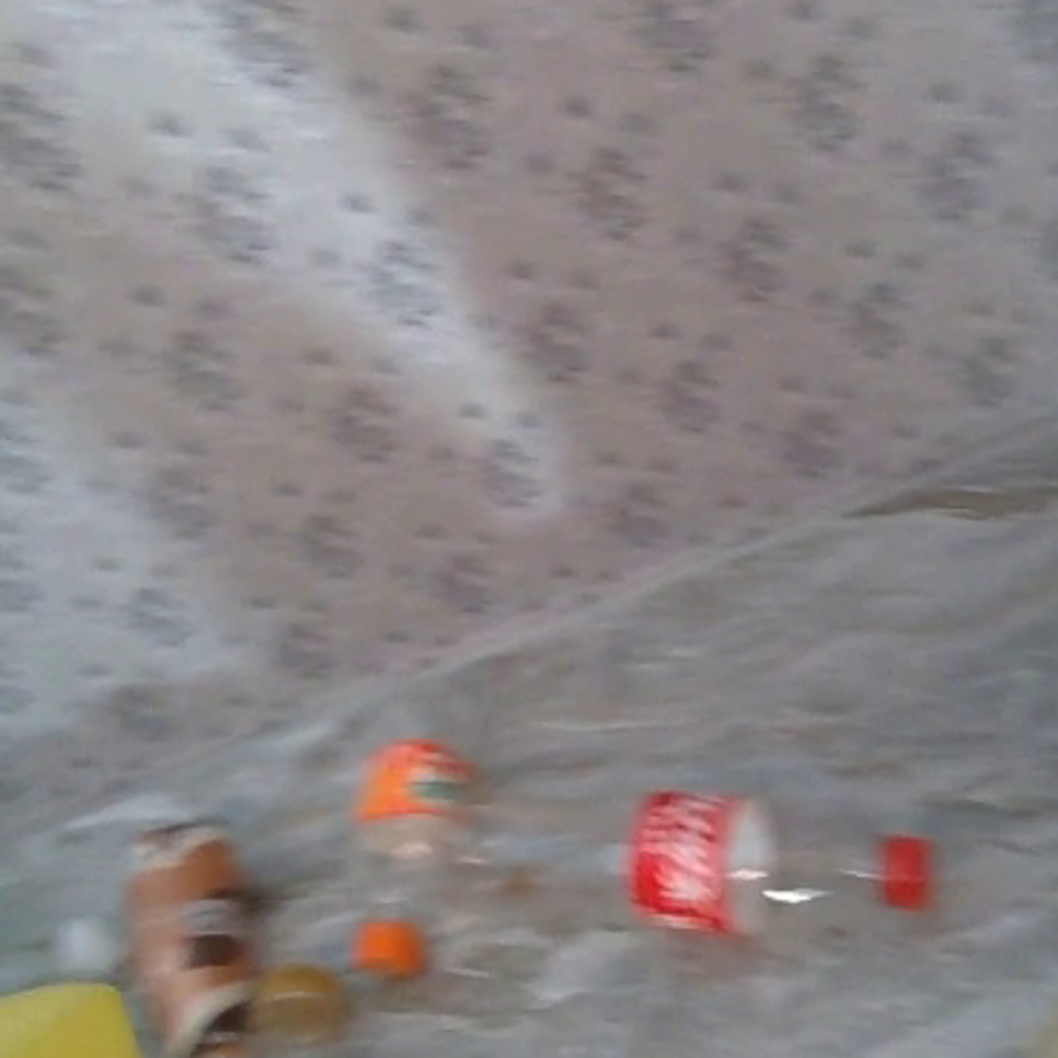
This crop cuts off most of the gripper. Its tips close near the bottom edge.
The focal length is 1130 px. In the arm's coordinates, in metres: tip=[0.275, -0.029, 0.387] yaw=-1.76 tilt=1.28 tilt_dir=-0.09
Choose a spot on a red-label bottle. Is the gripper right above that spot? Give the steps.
Red-label bottle: pixel (746, 869)
Where the gripper would land: below the picture
Gap right in the picture ≈ -0.076 m
Gap up in the picture ≈ 0.231 m
Picture right, in the arm's axes = (cos(yaw), sin(yaw)) = (cos(-1.76), sin(-1.76)) = (-0.188, -0.982)
Picture up, in the arm's axes = (-sin(yaw), cos(yaw)) = (0.982, -0.188)
Move = gap right × picture right + gap up × picture up = -0.076 × (-0.188, -0.982) + 0.231 × (0.982, -0.188) = (0.241, 0.031) m
Target = tip + move = (0.275, -0.029) + (0.241, 0.031) = (0.516, 0.002) m
Length of the move = √(0.241² + 0.031²) = 0.243 m
Lined up (within 0.02 m)? 0.243 ≥ 0.02, so no
